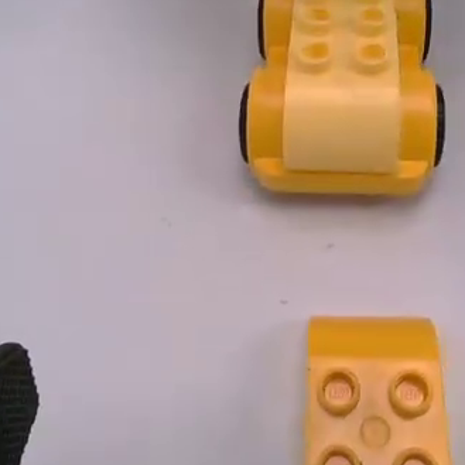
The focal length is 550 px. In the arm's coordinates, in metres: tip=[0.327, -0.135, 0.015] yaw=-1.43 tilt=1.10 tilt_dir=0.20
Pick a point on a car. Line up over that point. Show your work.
Car: at (342, 98)
Going straight down, the gripper lands at: (320, 417)
Offset right in the image ~ 0.010 m
Offset up in the image ~ 0.076 m
Image right, in the arm's axes = (cos(yaw), sin(yaw)) = (cos(-1.43), sin(-1.43)) = (0.140, -0.990)
Image up, in the arm's axes = (-sin(yaw), cos(yaw)) = (0.990, 0.140)
Move = offset right * image right + offset up * image up = 0.010 * (0.140, -0.990) + 0.076 * (0.990, 0.140) = (0.077, 0.001) m
Target = tip + move = (0.327, -0.135) + (0.077, 0.001) = (0.404, -0.134) m
Length of the move = sqrt(0.077**2 + 0.001**2) = 0.077 m
Lined up before moving (within 0.02 m)? 0.077 >= 0.02, so no
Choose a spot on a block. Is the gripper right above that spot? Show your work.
Block: at (378, 413)
Going straight down, the gripper lands at: (320, 417)
Offset right in the image ~ 0.012 m
Offset up in the image ~ 0.000 m
Image right, in the arm's axes = (cos(yaw), sin(yaw)) = (cos(-1.43), sin(-1.43)) = (0.140, -0.990)
Image up, in the arm's axes = (-sin(yaw), cos(yaw)) = (0.990, 0.140)
Move = offset right * image right + offset up * image up = 0.012 * (0.140, -0.990) + 0.000 * (0.990, 0.140) = (0.002, -0.012) m
Target = tip + move = (0.327, -0.135) + (0.002, -0.012) = (0.329, -0.147) m
Length of the move = sqrt(0.002**2 + (-0.012)**2) = 0.012 m
Lined up (within 0.02 m)? 0.012 < 0.02, so yes
